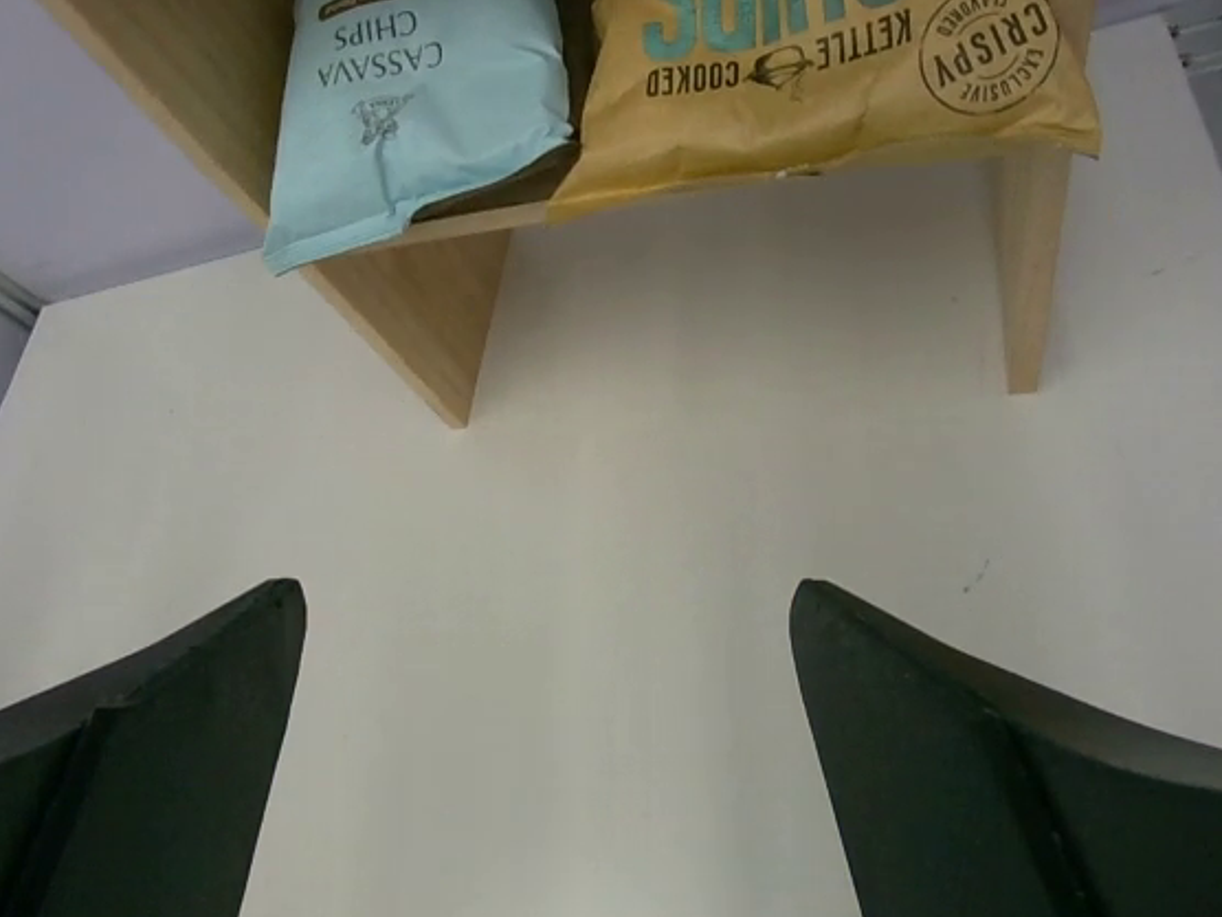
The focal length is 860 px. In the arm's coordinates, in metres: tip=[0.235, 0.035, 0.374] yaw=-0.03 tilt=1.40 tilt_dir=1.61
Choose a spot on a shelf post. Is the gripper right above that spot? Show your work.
Shelf post: pixel (1031, 229)
Spot straight below the gripper: (817, 837)
Gap right in the image: about 0.150 m
Gap up in the image: about 0.235 m
Image right, in the arm's axes = (cos(yaw), sin(yaw)) = (cos(-0.03), sin(-0.03)) = (1.000, -0.030)
Image up, in the arm's axes = (-sin(yaw), cos(yaw)) = (0.030, 1.000)
Move = gap right * image right + gap up * image up = 0.150 * (1.000, -0.030) + 0.235 * (0.030, 1.000) = (0.157, 0.230) m
New position = tip + move = (0.235, 0.035) + (0.157, 0.230) = (0.392, 0.265) m
Length of the move = sqrt(0.157^2 + 0.230^2) = 0.278 m
Lined up (within 0.02 m)? 0.278 >= 0.02, so no
